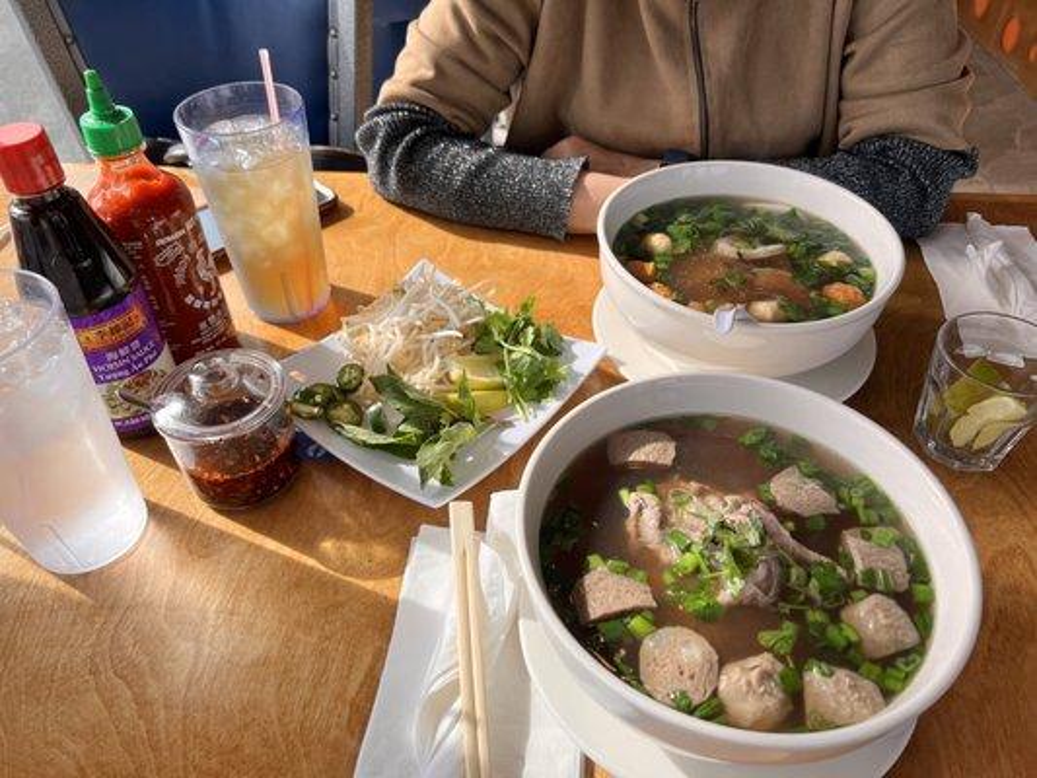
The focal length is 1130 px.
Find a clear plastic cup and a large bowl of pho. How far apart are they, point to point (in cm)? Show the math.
Clear plastic cup: at (259, 193), depth ≈ 72.2 cm
Large bowl of pho: at (744, 568), depth ≈ 56.9 cm
Offset across the image ≈ 35.4 cm
Depth offset = 72.2 - 56.9 = 15.3 cm
Total distance = √(offset across the image² + depth offset²) = √(35.4² + 15.3²) = 38.6 cm
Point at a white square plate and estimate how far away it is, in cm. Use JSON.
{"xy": [469, 456], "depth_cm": 67.9}
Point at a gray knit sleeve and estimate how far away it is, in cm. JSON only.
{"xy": [464, 174], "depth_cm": 86.4}
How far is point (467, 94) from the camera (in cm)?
95.3
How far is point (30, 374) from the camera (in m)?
0.582
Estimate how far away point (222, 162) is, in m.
0.709
